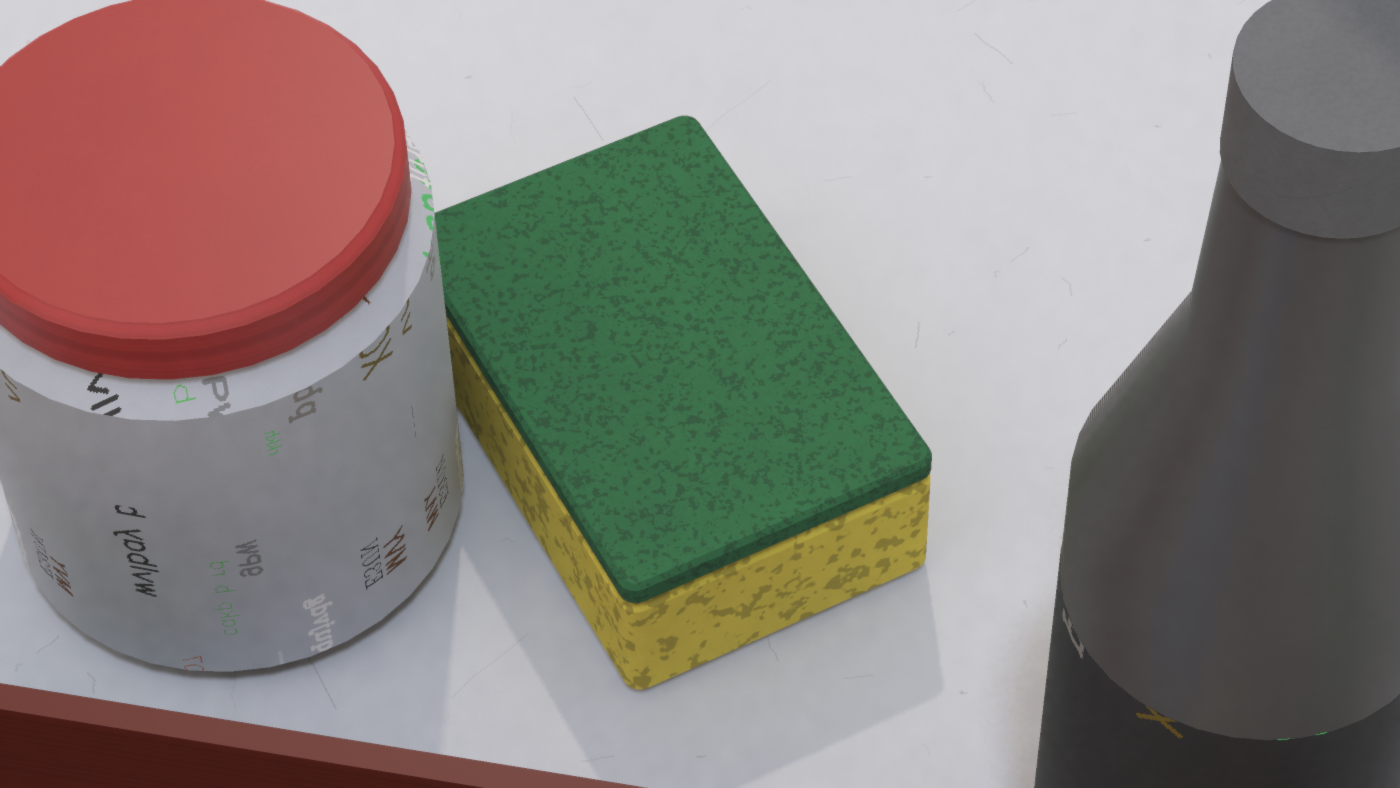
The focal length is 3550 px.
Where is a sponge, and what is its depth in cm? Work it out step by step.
Location: (674, 402)
Opposite edges: (538, 172), (808, 616)
Size in pixels = sqrt((808 - 538)^2 + (616 - 172)^2) = 520 px
Real size: about 10.6 cm
Depth = focal length * real size / size in pixels = 3550 * 10.6 / 520 = 72.4 cm
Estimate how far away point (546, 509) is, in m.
0.683
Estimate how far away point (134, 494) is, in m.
0.633
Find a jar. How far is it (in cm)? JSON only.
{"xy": [219, 334], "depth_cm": 60.4}
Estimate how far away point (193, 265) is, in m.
0.610
